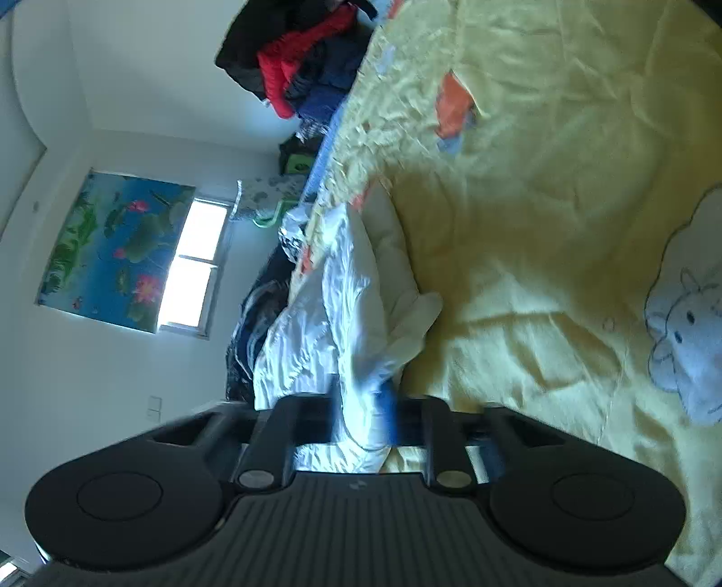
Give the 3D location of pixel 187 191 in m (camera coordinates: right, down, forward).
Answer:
(-1.379, -0.900, 2.397)

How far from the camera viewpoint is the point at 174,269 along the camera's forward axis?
223.7cm

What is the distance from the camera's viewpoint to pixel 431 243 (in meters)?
0.229

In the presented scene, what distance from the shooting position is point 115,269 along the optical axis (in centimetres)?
203.3

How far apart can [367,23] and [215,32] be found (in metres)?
1.124

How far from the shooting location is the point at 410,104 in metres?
0.308

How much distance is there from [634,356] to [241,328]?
0.961m

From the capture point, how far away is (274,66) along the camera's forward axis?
1211 mm

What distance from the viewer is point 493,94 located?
172 millimetres

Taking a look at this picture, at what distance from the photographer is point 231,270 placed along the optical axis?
236.4 cm

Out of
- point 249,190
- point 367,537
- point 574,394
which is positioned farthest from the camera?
point 249,190

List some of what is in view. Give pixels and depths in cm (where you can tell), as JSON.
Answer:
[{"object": "flower painting", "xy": [113, 249], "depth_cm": 206.0}, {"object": "window", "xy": [193, 266]}]

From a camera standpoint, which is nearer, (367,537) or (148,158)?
(367,537)

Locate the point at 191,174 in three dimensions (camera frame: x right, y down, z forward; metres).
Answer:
(-1.396, -1.068, 2.445)

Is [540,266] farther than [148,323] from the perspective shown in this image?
No

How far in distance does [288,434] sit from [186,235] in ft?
8.756

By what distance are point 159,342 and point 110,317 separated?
0.437m

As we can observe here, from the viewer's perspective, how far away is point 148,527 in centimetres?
3.8
